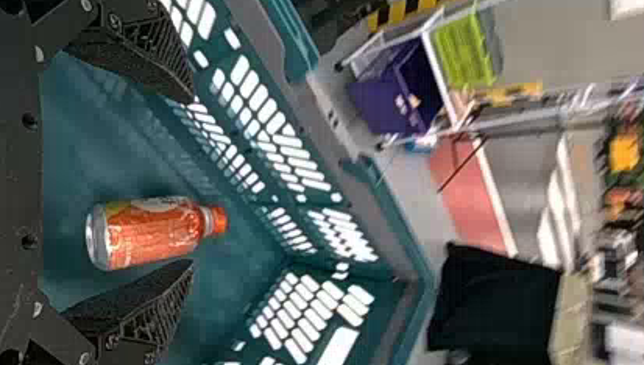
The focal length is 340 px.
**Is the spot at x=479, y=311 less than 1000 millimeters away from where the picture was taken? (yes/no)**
no

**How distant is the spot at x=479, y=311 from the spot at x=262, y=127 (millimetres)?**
2257

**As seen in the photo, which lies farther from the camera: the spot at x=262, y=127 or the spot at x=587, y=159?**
spot at x=587, y=159

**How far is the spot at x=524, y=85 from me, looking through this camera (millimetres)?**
1796

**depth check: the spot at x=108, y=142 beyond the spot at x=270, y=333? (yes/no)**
no

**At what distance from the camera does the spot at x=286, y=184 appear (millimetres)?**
372

